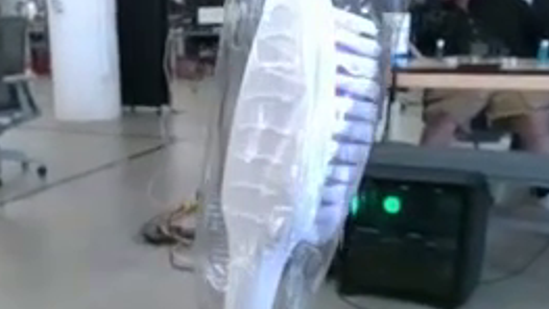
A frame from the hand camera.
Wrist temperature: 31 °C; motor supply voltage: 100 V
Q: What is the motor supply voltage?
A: The motor supply voltage is 100 V.
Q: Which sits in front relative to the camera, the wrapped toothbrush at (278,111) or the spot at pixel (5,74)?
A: wrapped toothbrush at (278,111)
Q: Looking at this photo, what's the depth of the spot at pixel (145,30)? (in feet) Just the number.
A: 21.2
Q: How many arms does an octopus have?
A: An octopus has eight arms.
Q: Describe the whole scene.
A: A pale, brush-like object in clear plastic wrapping fills the middle of the view. Behind it is an indoor workspace with a pale floor, a white column and an office chair on the left. On the right, a dark box with a green light sits near a table where someone is seated.
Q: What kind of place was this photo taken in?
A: An indoor workspace with a pale floor
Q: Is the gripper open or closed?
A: Can't tell, no gripper fingers visible
